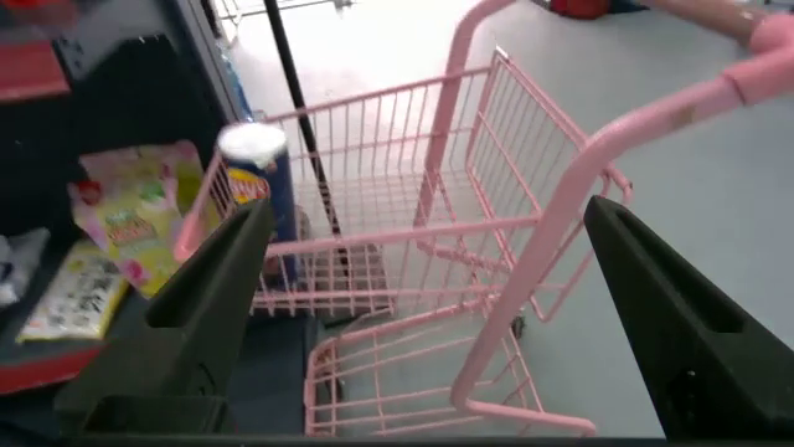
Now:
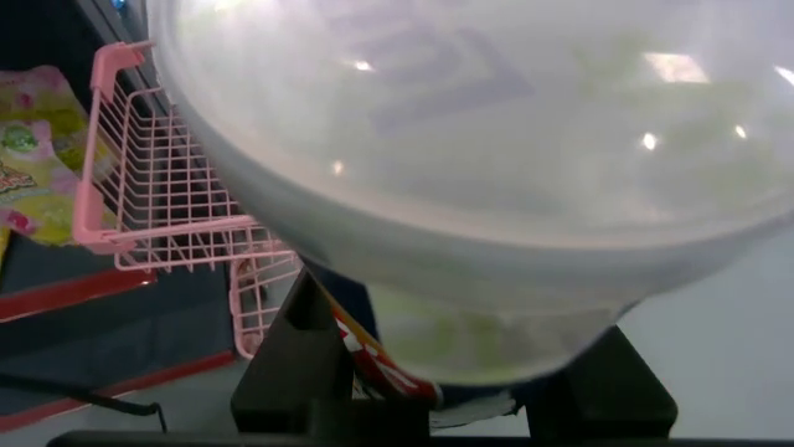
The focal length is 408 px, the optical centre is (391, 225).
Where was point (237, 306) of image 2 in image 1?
[311, 397]
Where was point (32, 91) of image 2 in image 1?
[171, 161]
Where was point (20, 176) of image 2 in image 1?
[146, 227]
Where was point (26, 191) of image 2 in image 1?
[148, 243]
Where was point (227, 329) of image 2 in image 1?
[299, 417]
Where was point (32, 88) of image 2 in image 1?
[171, 159]
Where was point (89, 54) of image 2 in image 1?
[218, 132]
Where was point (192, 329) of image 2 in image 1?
[264, 420]
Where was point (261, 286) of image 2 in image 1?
[337, 378]
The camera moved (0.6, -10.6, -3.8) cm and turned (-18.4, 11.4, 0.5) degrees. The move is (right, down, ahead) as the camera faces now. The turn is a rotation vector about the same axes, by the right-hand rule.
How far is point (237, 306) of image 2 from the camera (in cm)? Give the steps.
Same point in image 1: (311, 397)
Lens distortion: small
Without the rotation = (311, 397) rotated by (18.4, -11.4, -0.5) degrees = (233, 263)
Shift in y = 263 - 306 = -43 px
Pixels from centre = 263 - 225 = 38 px
Depth = (focal length * move down - pixels from centre * move ahead) / shift = (408 * (-10.6) - 38 * (-3.8)) / (-43) = (-4324.8 - (-144.4)) / (-43) = -4180.4 / (-43) = 97.2 cm
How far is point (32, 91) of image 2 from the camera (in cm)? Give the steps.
Same point in image 1: (171, 161)
Lens distortion: small
Without the rotation = (171, 161) rotated by (18.4, -11.4, -0.5) degrees = (12, -6)
Shift in y = -6 - 91 = -97 px
Pixels from centre = -6 - 225 = -231 px
Depth = (focal length * move down - pixels from centre * move ahead) / shift = (408 * (-10.6) - (-231) * (-3.8)) / (-97) = (-4324.8 - 877.8) / (-97) = -5202.6 / (-97) = 53.6 cm
